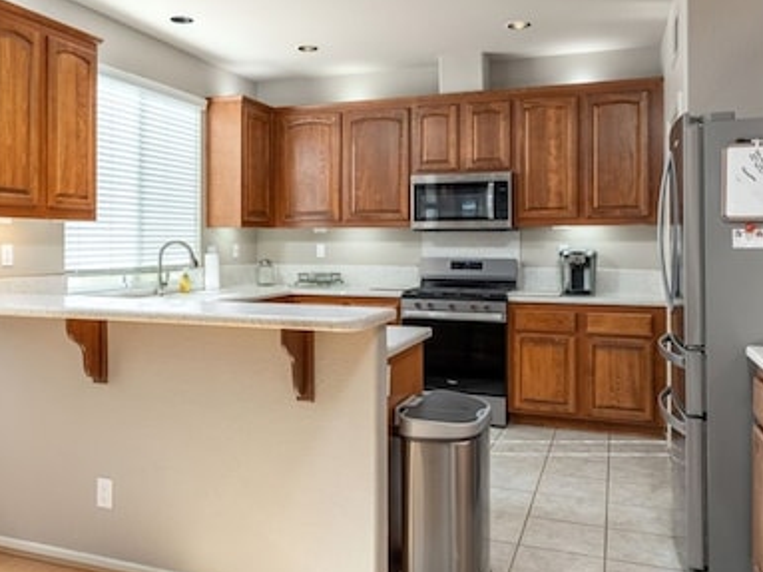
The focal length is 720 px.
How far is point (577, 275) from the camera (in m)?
5.08
